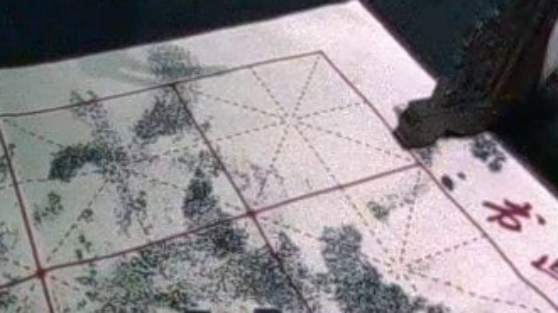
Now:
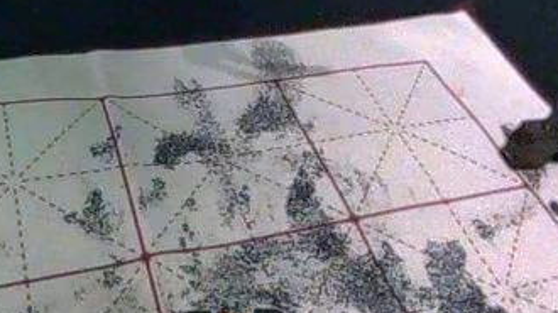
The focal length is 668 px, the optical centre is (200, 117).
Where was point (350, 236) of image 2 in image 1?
[247, 230]
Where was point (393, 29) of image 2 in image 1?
[288, 23]
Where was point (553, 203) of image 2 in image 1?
[445, 178]
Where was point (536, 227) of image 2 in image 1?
[429, 203]
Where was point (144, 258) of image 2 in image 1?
[39, 274]
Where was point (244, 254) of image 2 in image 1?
[141, 260]
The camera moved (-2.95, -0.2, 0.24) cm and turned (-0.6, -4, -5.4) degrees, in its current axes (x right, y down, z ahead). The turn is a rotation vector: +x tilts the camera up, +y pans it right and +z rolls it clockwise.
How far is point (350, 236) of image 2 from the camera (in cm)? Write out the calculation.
Same point in image 1: (247, 230)
Lens distortion: small
Without the rotation = (247, 230) rotated by (0.6, 4, 5.4) degrees = (283, 230)
Parallax in x = 283 - 350 = -67 px
Pixels from centre = 283 - 200 = 83 px
Depth = (focal length * move right - pixels from centre * move ahead) / parallax = (668 * (-2.95) - 83 * 0.24) / (-67) = (-1970.6 - 19.92) / (-67) = -1990.52 / (-67) = 29.7 cm
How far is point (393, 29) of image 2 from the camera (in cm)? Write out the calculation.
Same point in image 1: (288, 23)
Lens distortion: small
Without the rotation = (288, 23) rotated by (0.6, 4, 5.4) degrees = (345, 26)
Parallax in x = 345 - 393 = -48 px
Pixels from centre = 345 - 200 = 145 px
Depth = (focal length * move right - pixels from centre * move ahead) / parallax = (668 * (-2.95) - 145 * 0.24) / (-48) = (-1970.6 - 34.8) / (-48) = -2005.4 / (-48) = 41.8 cm
